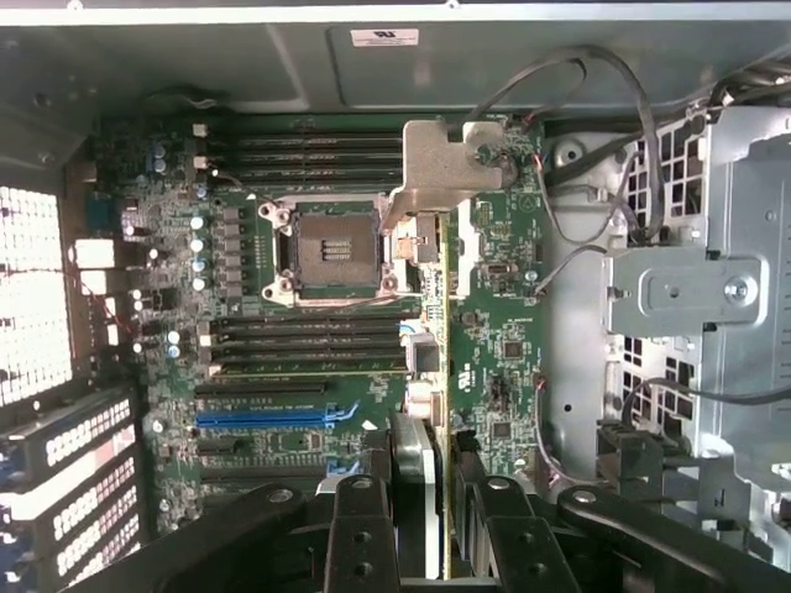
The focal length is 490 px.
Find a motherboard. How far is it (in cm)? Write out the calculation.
Position in the image: (292, 324)
Edges: (119, 324), (541, 318)
Span in the image = √((541 − 119)² + (324 − 318)²) = 422 px
Real span ≈ 28.9 cm
Distance from the camera = focal length × real span / span in the image = 490 × 28.9 / 422 = 33.6 cm
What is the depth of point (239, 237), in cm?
32.9
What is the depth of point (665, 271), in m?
0.261
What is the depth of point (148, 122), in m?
0.322
